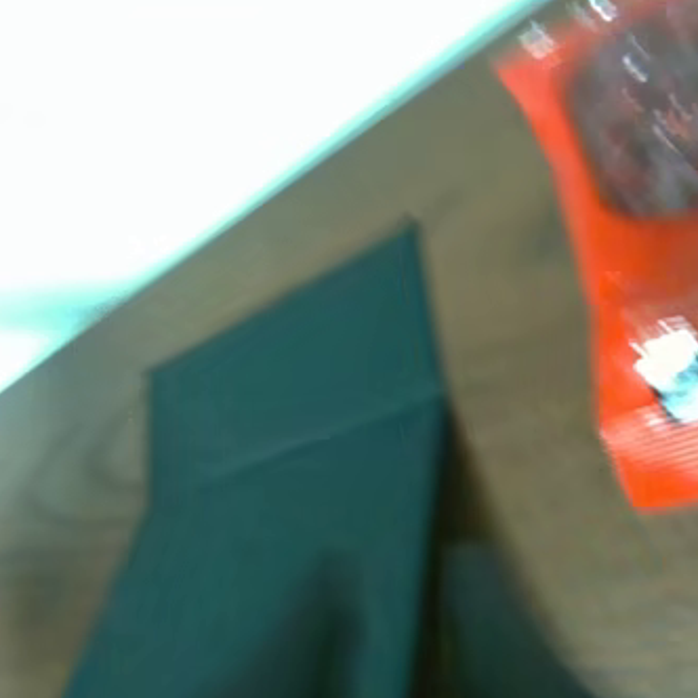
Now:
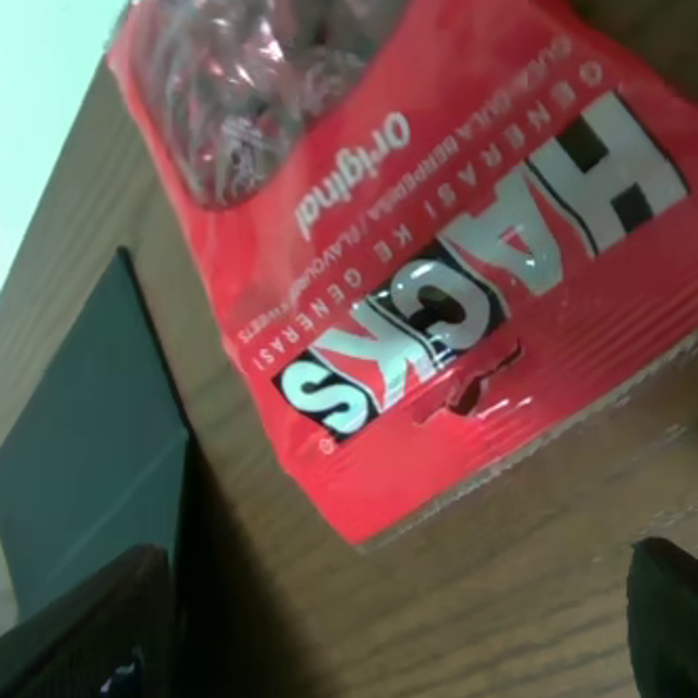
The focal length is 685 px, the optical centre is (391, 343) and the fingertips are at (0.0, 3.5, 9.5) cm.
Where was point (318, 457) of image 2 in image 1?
[638, 427]
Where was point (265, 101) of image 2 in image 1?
out of view
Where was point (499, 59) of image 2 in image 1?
out of view
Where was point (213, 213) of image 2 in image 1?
[618, 218]
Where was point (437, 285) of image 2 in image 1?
out of view
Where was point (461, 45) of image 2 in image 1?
out of view
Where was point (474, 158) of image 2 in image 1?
out of view
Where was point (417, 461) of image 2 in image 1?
out of view
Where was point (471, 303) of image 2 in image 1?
out of view
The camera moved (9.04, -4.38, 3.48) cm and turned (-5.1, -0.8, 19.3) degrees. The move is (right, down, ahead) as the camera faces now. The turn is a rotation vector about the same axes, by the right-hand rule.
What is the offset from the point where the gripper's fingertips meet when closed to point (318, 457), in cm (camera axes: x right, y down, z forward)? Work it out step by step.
Match in image 1: (638, 427)
Lens distortion: small
With the camera's turn undone = (638, 427) rotated by (5.1, 0.8, -19.3) degrees = (652, 279)
Parallax in x = 652 - 318 = 334 px
Pixels from centre = 652 - 391 = 261 px
Depth = (focal length · move right - pixels from centre · move ahead) / parallax = (685 · 9.04 - 261 · 3.48) / 334 = (6192.4 - 908.28) / 334 = 5284.12 / 334 = 15.8 cm
Right of the camera = (x - centre x) · depth / focal length = (318 - 391) · 15.8 / 685 = -1.7 cm
Down from the camera = (y - centre y) · depth / focal length = (457 - 343) · 15.8 / 685 = 2.6 cm
From the fingertips = (right, down, depth) - fingertips = (-1.7, 2.6, 15.8) - (0.0, 3.5, 9.5) = (-1.7, -0.9, 6.3) cm
Between the fingers? no
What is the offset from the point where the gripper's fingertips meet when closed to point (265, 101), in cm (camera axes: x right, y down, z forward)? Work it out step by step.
Match in image 1: out of view, so can't triangulate
Depth by eye ≈ 14.4 cm
Right of the camera = (x - centre x) · depth / focal length = (265 - 391) · 14.4 / 685 = -2.6 cm
Down from the camera = (y - centre y) · depth / focal length = (101 - 343) · 14.4 / 685 = -5.1 cm
From the fingertips = (right, down, depth) - fingertips = (-2.6, -5.1, 14.4) - (0.0, 3.5, 9.5) = (-2.6, -8.6, 4.9) cm
Between the fingers? no
